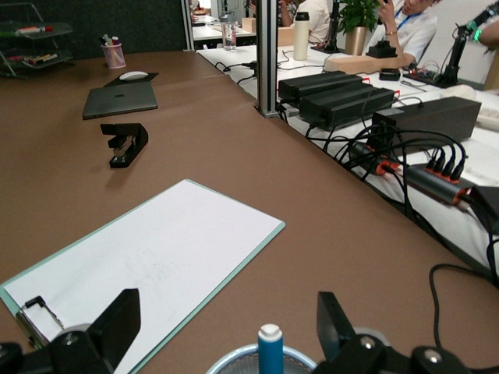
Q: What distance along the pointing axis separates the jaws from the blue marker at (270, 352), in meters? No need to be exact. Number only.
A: 0.02
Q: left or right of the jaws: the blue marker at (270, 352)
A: right
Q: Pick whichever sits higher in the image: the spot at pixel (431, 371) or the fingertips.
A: the fingertips
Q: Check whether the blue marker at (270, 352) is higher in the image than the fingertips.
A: no
